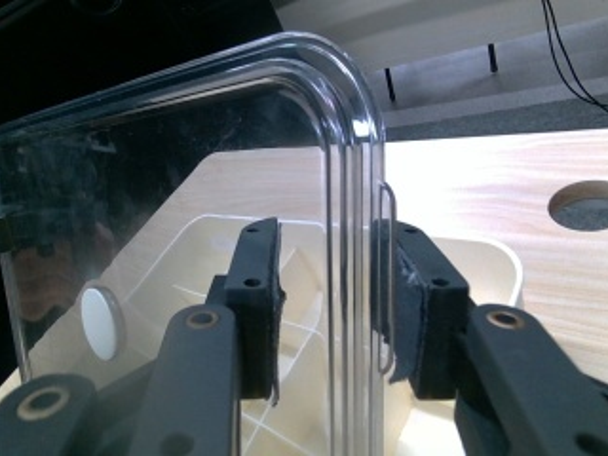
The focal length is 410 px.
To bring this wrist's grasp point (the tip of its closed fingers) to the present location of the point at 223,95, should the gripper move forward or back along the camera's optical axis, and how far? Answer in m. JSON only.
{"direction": "forward", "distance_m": 0.028}

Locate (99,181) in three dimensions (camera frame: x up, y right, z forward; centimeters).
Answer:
(2.6, -11.4, 22.7)

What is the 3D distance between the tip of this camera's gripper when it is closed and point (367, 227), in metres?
0.03

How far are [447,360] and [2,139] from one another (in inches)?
11.78

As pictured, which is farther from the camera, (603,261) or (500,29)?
(500,29)

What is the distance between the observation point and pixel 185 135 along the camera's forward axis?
17.6 cm

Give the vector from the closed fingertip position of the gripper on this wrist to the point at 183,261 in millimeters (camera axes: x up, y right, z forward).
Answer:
(-10, -65, 89)

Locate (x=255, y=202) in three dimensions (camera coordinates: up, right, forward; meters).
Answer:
(0.010, -0.020, 0.168)

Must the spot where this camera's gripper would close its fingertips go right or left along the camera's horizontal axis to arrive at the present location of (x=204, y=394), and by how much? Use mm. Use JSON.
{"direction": "left", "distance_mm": 18}

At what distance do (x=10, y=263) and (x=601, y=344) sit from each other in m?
0.37

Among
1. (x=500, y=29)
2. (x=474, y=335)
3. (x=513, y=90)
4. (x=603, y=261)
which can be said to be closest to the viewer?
(x=474, y=335)

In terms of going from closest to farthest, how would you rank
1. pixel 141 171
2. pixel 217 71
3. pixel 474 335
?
pixel 474 335, pixel 217 71, pixel 141 171

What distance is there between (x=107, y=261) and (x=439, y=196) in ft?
0.89

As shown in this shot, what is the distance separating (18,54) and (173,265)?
1264 millimetres

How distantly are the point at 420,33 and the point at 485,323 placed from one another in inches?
60.91

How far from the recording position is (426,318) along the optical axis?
0.08 m

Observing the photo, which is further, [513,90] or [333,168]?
[513,90]

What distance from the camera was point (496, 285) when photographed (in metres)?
0.23

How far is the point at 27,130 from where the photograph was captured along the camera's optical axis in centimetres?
24.9

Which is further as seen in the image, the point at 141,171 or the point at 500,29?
the point at 500,29

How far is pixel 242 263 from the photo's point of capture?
8.4 cm

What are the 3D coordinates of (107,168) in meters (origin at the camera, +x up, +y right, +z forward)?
(0.032, -0.107, 0.220)

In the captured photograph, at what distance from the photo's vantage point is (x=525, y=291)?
10.66 inches

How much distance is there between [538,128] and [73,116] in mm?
1391

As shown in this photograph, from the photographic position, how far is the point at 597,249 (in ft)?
0.88

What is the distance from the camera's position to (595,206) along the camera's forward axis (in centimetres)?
30.2

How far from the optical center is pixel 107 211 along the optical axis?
22.9cm
